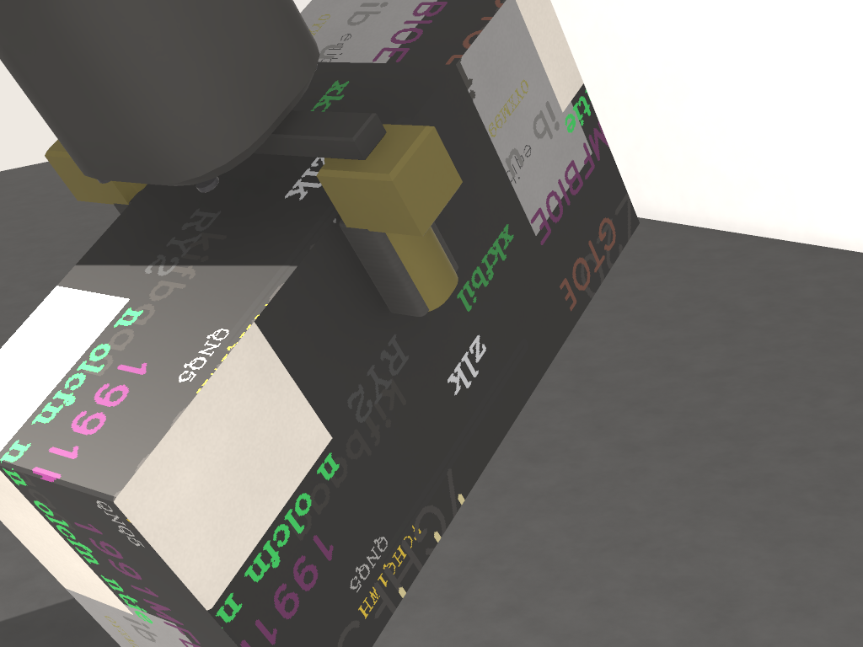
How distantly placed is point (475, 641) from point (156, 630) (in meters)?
1.56

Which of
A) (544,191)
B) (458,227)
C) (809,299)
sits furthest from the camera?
(809,299)

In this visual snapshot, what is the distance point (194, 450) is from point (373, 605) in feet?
0.24

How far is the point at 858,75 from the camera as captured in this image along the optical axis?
3.00 meters

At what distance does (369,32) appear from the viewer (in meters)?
0.36

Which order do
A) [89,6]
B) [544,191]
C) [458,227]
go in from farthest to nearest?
1. [544,191]
2. [458,227]
3. [89,6]

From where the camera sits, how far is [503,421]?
0.37 meters

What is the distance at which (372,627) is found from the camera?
33.6 cm

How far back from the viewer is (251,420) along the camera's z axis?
0.30 m

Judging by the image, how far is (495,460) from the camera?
7.731ft

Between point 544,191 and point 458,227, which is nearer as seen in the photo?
point 458,227

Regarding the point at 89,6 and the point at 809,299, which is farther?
the point at 809,299

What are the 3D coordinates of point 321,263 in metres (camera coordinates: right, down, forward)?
(-0.024, -0.013, 0.306)

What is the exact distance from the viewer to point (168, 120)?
0.28m

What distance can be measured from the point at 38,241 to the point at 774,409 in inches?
97.34

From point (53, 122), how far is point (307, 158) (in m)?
0.06

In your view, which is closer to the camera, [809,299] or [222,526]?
[222,526]

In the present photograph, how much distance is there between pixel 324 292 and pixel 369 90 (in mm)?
59

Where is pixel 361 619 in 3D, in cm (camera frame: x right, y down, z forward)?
(-1.6, 6.9, 33.2)

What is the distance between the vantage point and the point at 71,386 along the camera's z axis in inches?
11.90

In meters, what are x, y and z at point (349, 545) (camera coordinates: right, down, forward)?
(-0.019, 0.051, 0.325)

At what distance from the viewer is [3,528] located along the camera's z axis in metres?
2.34

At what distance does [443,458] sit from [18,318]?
325.4 cm
